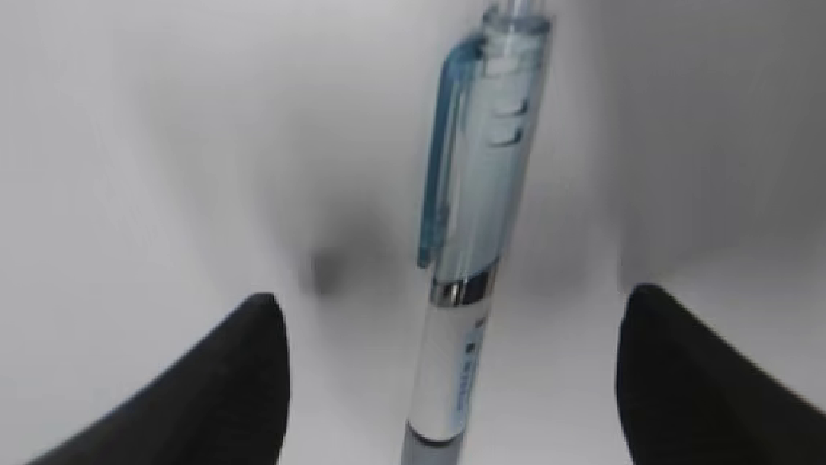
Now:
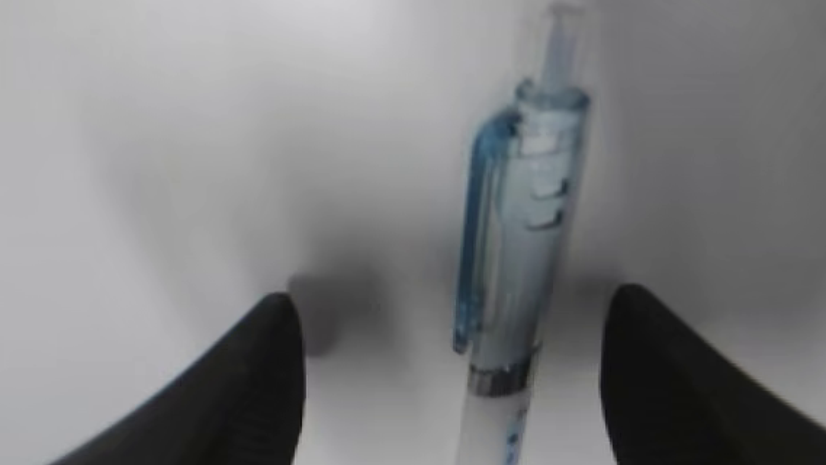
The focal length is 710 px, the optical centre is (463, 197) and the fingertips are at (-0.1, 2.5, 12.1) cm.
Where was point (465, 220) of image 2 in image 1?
[432, 140]
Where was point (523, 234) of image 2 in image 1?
[485, 151]
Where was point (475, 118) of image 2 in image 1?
[445, 40]
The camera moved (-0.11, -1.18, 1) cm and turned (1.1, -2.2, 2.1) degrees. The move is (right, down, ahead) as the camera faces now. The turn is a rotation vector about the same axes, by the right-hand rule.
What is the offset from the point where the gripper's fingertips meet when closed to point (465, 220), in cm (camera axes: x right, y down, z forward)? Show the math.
In image 1: (432, 140)
Lens distortion: small
With the camera's turn undone = (432, 140) rotated by (-1.1, 2.2, -2.1) degrees = (457, 154)
Disparity in y = 154 - 220 = -66 px
Pixels from centre = 154 - 197 = -43 px
Depth = (focal length * move down - pixels from centre * move ahead) / disparity = (710 * (-1.18) - (-43) * 1) / (-66) = (-837.8 - (-43)) / (-66) = -794.8 / (-66) = 12.0 cm
Right of the camera = (x - centre x) * depth / focal length = (465 - 463) * 12.0 / 710 = 0.0 cm
Down from the camera = (y - centre y) * depth / focal length = (220 - 197) * 12.0 / 710 = 0.4 cm
Offset = (right, down, depth) - fingertips = (0.0, 0.4, 12.0) - (-0.1, 2.5, 12.1) = (0.1, -2.1, -0.1) cm
Between the fingers? no
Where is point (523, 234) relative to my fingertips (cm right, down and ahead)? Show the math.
In image 1: (485, 151)
Lens distortion: small
With the camera's turn undone = (485, 151) rotated by (-1.1, 2.2, -2.1) degrees = (511, 163)
Disparity in y = 163 - 234 = -71 px
Pixels from centre = 163 - 197 = -34 px
Depth = (focal length * move down - pixels from centre * move ahead) / disparity = (710 * (-1.18) - (-34) * 1) / (-71) = (-837.8 - (-34)) / (-71) = -803.8 / (-71) = 11.3 cm
Right of the camera = (x - centre x) * depth / focal length = (523 - 463) * 11.3 / 710 = 1.0 cm
Down from the camera = (y - centre y) * depth / focal length = (234 - 197) * 11.3 / 710 = 0.6 cm
Offset = (right, down, depth) - fingertips = (1.0, 0.6, 11.3) - (-0.1, 2.5, 12.1) = (1.1, -1.9, -0.8) cm
Between the fingers? no
